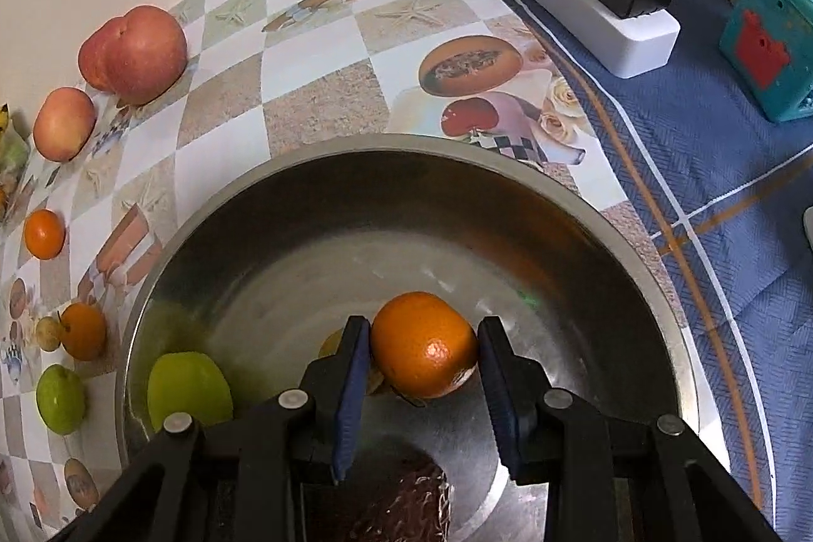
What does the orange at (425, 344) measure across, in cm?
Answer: 3.4 centimetres
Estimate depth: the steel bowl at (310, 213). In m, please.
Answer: 0.163 metres
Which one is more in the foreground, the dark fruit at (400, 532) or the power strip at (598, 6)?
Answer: The dark fruit
